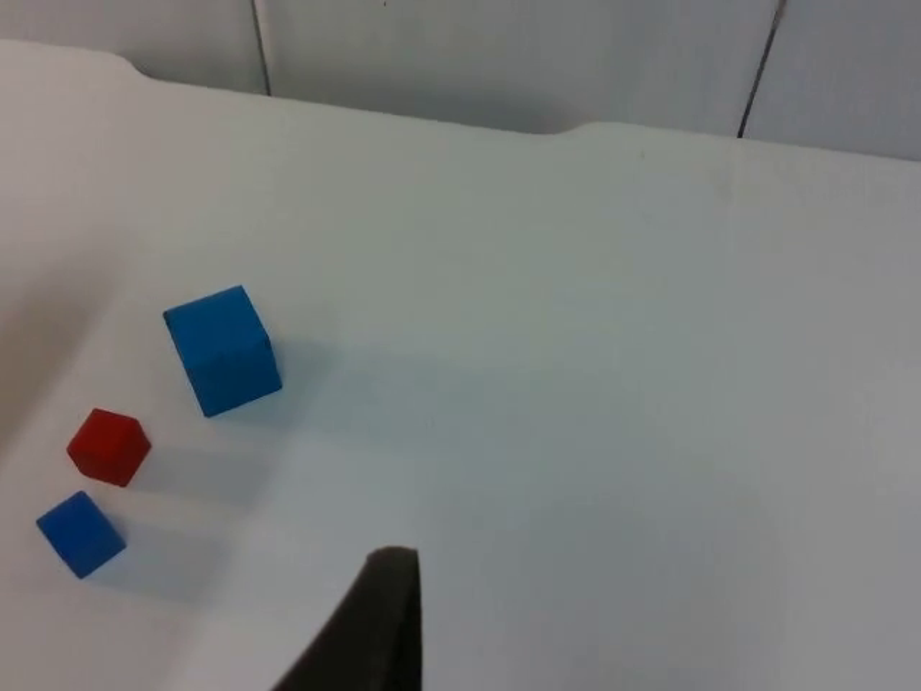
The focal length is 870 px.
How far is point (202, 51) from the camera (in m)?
0.756
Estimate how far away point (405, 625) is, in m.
0.091
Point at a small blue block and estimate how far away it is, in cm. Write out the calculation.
Pixel: (79, 534)
Endpoints: (59, 504), (103, 563)
Span in the image = √((103 − 59)² + (563 − 504)²) = 74 px
Real span ≈ 3.9 cm
Distance from the camera = focal length × real span ÷ span in the image = 870 × 3.9 ÷ 74 = 45.9 cm
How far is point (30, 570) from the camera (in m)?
0.472
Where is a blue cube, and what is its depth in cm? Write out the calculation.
Pixel: (223, 350)
Endpoints: (204, 298), (246, 403)
Span in the image = √((246 − 204)² + (403 − 298)²) = 113 px
Real span ≈ 6.8 cm
Distance from the camera = focal length × real span ÷ span in the image = 870 × 6.8 ÷ 113 = 52.4 cm
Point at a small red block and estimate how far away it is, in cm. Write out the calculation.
Pixel: (110, 445)
Endpoints: (90, 477), (129, 416)
Span in the image = √((129 − 90)² + (477 − 416)²) = 72 px
Real span ≈ 4.1 cm
Distance from the camera = focal length × real span ÷ span in the image = 870 × 4.1 ÷ 72 = 49.5 cm
